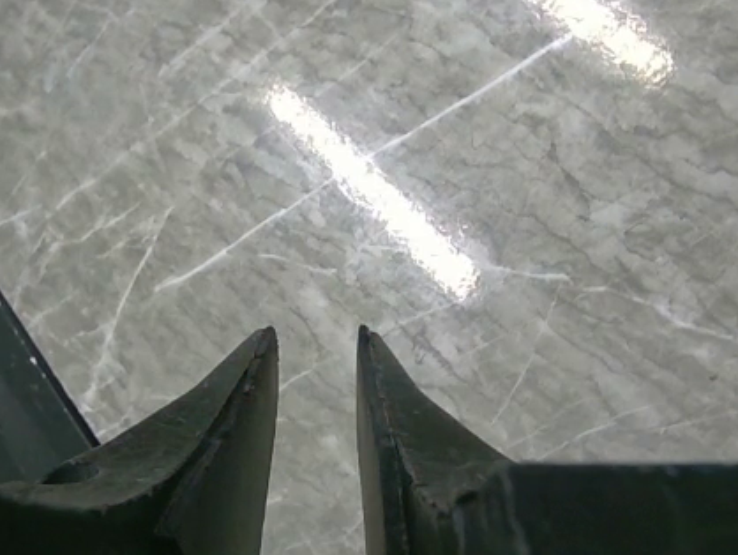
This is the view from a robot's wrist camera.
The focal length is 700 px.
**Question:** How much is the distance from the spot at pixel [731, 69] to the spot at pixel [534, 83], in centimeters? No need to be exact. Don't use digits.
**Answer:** Seven centimetres.

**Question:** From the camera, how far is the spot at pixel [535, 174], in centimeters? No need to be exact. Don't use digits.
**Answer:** Twenty-eight centimetres.

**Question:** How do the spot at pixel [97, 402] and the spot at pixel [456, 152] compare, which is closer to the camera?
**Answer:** The spot at pixel [456, 152].

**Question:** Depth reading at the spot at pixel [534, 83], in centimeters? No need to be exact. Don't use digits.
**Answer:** Twenty-eight centimetres.

